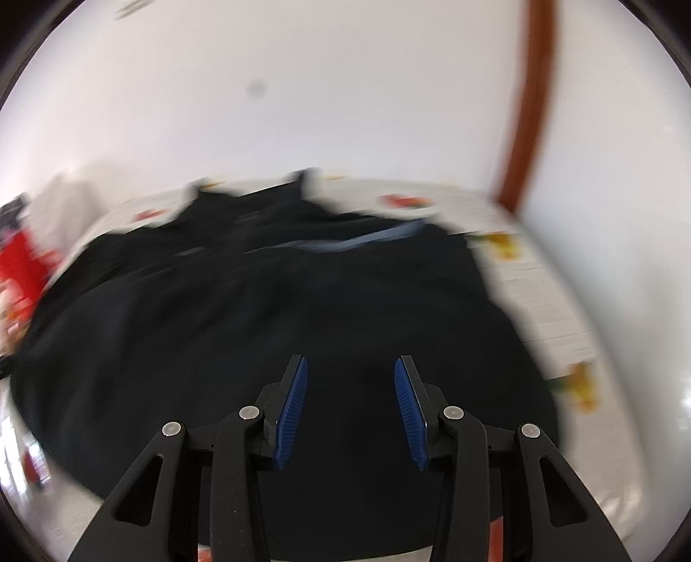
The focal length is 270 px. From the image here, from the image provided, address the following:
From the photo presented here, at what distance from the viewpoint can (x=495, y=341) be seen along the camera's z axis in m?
0.202

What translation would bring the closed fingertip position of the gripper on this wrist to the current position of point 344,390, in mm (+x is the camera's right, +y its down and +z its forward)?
(-5, 28, 45)

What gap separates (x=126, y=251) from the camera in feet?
0.906

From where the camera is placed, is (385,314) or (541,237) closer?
(385,314)

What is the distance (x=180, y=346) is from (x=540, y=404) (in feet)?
0.965

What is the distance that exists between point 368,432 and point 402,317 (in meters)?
0.103

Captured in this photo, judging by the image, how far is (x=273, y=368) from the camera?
182 mm

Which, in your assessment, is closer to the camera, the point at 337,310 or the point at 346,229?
the point at 337,310

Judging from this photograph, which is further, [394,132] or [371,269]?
[394,132]

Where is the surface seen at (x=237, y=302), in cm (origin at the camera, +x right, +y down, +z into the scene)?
(-10.3, 0.6, 22.9)

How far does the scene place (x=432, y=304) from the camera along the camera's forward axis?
0.233m

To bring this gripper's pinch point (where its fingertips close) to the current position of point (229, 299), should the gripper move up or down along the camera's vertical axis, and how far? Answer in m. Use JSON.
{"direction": "up", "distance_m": 0.032}

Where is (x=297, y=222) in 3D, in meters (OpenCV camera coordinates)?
(-0.064, -0.089, 0.315)

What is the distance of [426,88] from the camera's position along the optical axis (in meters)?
0.370

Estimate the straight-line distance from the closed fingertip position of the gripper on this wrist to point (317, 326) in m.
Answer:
0.088

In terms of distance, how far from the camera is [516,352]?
0.191 metres

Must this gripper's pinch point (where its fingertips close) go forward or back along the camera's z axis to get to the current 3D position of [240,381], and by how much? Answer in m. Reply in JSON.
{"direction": "forward", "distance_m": 0.044}

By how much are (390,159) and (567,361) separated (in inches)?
17.98

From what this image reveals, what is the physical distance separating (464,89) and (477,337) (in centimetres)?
47.3

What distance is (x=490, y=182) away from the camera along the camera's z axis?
512 millimetres

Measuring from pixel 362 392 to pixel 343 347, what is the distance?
3.9cm

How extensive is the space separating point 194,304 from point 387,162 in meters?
0.434

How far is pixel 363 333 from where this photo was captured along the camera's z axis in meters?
0.208

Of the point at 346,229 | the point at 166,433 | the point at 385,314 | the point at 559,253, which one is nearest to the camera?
the point at 166,433

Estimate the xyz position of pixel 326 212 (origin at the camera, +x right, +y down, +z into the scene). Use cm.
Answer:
(-3.0, -10.6, 32.8)

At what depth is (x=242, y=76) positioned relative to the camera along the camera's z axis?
12.76 inches

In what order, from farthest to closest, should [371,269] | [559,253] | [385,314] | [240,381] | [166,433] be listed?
[559,253]
[371,269]
[385,314]
[240,381]
[166,433]
